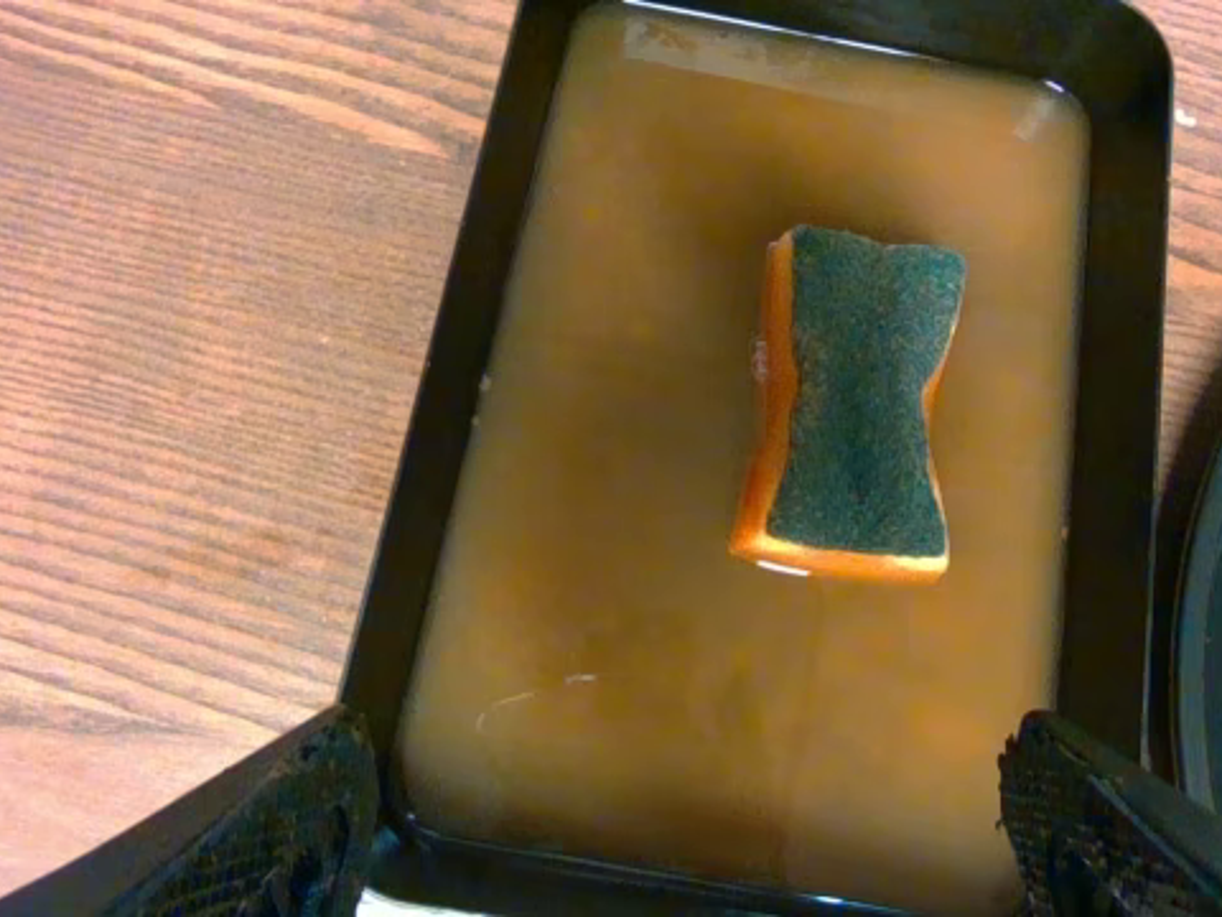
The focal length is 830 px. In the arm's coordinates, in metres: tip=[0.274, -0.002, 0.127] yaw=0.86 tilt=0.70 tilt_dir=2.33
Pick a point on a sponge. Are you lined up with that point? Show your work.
Sponge: pixel (841, 518)
Going straight down, the gripper lands at: (645, 702)
Gap right in the picture ≈ 0.047 m
Gap up in the picture ≈ 0.046 m
Picture right, in the arm's axes = (cos(yaw), sin(yaw)) = (cos(0.86), sin(0.86)) = (0.652, 0.758)
Picture up, in the arm's axes = (-sin(yaw), cos(yaw)) = (-0.758, 0.652)
Move = gap right × picture right + gap up × picture up = 0.047 × (0.652, 0.758) + 0.046 × (-0.758, 0.652) = (-0.004, 0.066) m
New position = tip + move = (0.274, -0.002) + (-0.004, 0.066) = (0.270, 0.064) m
Distance to move = √((-0.004)² + 0.066²) = 0.066 m
Lined up (within 0.02 m)? 0.066 ≥ 0.02, so no
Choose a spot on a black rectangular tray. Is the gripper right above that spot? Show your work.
Black rectangular tray: pixel (1078, 42)
Going straight down, the gripper lands at: (645, 702)
Gap right in the picture ≈ 0.126 m
Gap up in the picture ≈ 0.194 m
Picture right, in the arm's axes = (cos(yaw), sin(yaw)) = (cos(0.86), sin(0.86)) = (0.652, 0.758)
Picture up, in the arm's axes = (-sin(yaw), cos(yaw)) = (-0.758, 0.652)
Move = gap right × picture right + gap up × picture up = 0.126 × (0.652, 0.758) + 0.194 × (-0.758, 0.652) = (-0.065, 0.222) m
New position = tip + move = (0.274, -0.002) + (-0.065, 0.222) = (0.209, 0.220) m
Distance to move = √((-0.065)² + 0.222²) = 0.231 m
Lined up (within 0.02 m)? 0.231 ≥ 0.02, so no
